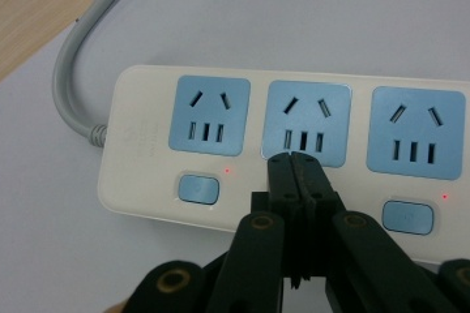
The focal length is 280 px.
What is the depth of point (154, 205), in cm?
12.3
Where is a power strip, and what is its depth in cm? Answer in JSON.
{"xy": [402, 136], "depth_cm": 10.8}
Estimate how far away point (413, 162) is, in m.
0.106
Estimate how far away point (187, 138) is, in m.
0.123
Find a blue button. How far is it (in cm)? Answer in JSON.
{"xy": [406, 217], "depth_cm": 10.5}
